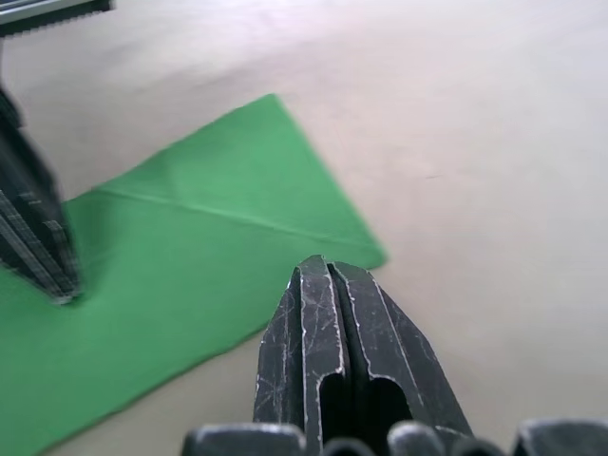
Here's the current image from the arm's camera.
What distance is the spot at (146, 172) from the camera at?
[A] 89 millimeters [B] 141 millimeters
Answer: [B] 141 millimeters
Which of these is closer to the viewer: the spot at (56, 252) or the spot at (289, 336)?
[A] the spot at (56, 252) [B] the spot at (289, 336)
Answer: [B] the spot at (289, 336)
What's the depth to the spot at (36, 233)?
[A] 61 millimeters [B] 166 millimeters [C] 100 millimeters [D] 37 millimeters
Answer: [C] 100 millimeters
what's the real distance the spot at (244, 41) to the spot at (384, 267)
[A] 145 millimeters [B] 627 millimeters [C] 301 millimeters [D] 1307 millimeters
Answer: [A] 145 millimeters
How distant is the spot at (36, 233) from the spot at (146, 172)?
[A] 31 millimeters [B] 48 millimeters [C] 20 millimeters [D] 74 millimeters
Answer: [B] 48 millimeters
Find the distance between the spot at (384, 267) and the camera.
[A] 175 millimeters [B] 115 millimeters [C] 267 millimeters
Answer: [B] 115 millimeters
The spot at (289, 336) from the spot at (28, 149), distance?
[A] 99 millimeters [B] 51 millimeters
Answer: [A] 99 millimeters
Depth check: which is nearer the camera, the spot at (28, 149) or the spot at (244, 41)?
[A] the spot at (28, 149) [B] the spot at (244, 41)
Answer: [A] the spot at (28, 149)
